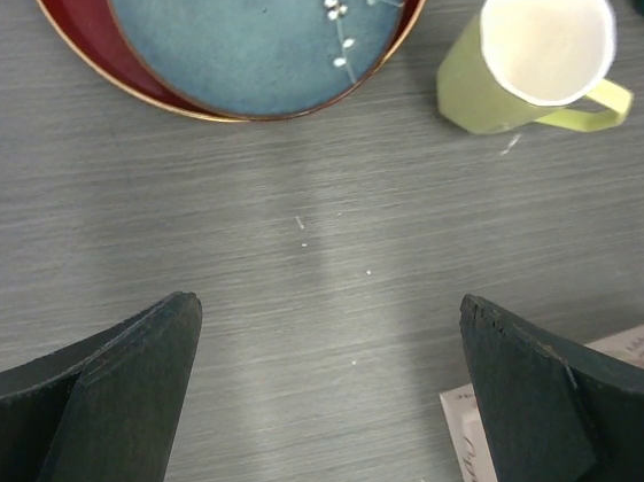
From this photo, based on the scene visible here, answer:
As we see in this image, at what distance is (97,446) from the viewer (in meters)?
0.09

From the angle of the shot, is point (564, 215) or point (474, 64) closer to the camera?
point (474, 64)

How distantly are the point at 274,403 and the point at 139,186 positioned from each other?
19.7 cm

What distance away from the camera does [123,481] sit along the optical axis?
9.7 cm

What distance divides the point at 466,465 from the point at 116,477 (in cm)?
32.6

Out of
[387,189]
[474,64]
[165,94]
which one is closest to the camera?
[474,64]

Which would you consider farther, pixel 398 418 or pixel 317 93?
pixel 398 418

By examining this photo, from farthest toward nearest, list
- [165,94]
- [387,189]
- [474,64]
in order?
[387,189] > [165,94] > [474,64]

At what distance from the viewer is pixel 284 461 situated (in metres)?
0.35

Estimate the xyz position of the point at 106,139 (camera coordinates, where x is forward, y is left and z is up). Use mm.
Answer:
(344, 162, 76)

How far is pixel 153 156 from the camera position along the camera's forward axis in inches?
13.66

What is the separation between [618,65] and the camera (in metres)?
0.38

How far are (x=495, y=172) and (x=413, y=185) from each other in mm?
71

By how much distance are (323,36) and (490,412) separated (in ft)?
0.99

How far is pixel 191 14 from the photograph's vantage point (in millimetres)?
332

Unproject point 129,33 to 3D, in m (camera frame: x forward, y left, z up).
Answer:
(0.315, 0.133, 0.143)

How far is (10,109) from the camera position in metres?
0.34

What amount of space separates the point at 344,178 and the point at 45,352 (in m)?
0.26

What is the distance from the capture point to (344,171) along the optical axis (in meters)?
0.36

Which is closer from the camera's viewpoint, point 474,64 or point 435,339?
point 474,64

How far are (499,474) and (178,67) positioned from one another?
31.4 centimetres

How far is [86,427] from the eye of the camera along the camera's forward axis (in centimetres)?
8.3

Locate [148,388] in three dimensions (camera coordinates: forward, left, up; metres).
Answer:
(0.110, 0.042, -0.036)
